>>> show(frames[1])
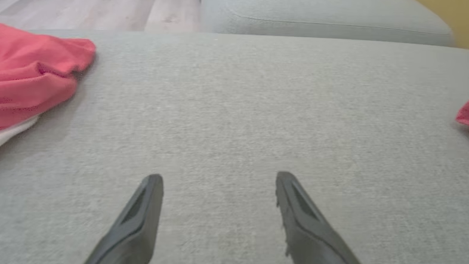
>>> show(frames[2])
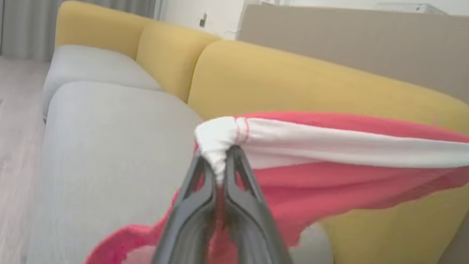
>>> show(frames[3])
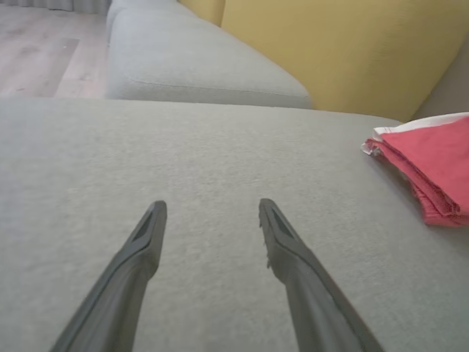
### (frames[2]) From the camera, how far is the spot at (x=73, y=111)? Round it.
Around 36 inches

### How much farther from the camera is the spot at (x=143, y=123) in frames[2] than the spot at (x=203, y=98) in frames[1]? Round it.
26 inches

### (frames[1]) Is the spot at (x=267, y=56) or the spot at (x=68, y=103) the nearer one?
The spot at (x=68, y=103)

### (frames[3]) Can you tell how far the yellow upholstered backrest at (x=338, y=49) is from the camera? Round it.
Around 28 inches

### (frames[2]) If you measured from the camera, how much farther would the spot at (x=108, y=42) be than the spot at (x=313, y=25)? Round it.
Around 47 inches

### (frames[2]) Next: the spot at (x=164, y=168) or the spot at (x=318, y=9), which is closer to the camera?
The spot at (x=164, y=168)

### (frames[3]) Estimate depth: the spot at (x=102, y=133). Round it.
Around 9 inches

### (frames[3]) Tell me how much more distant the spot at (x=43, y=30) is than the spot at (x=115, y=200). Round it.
Around 65 inches

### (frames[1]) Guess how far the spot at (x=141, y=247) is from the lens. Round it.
Around 3 inches

